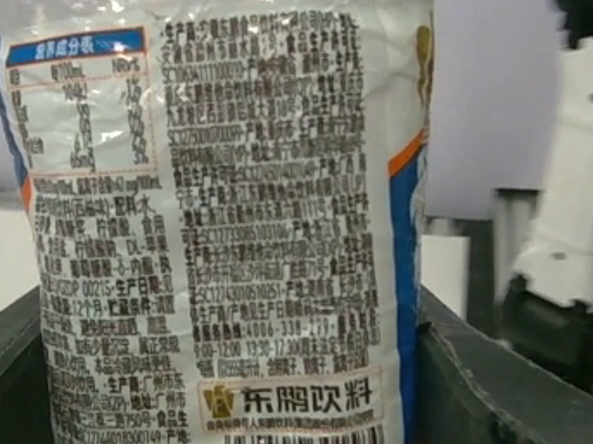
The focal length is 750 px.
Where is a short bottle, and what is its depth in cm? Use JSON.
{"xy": [232, 201], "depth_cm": 8.5}
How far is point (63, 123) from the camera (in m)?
0.09
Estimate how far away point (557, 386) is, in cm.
8.8
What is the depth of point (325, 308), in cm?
8.7
